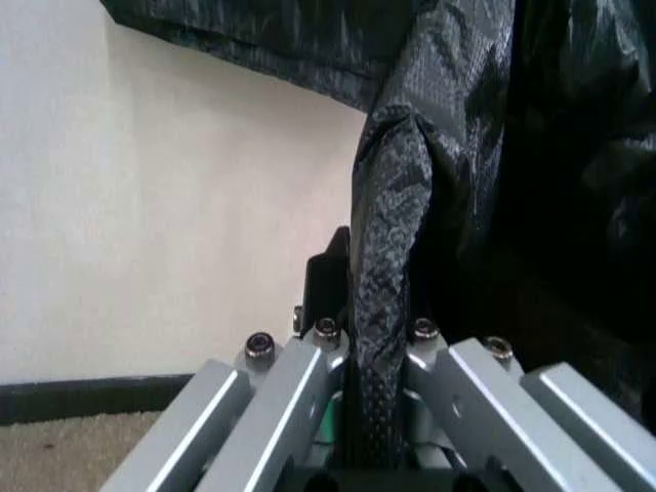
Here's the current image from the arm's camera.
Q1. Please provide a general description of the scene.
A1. A gripper with silver metal fingers is positioned around a gathered portion of shiny black plastic material. Behind it is a plain, pale wall with a dark baseboard, and a section of beige carpet is visible at the lower left.

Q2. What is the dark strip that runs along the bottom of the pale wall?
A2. A baseboard

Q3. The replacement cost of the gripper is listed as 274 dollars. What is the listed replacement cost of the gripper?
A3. The listed replacement cost of the gripper is 274 dollars.

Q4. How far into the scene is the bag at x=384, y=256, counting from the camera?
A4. 3.5 inches.

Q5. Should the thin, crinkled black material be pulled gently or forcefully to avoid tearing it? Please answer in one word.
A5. Gently

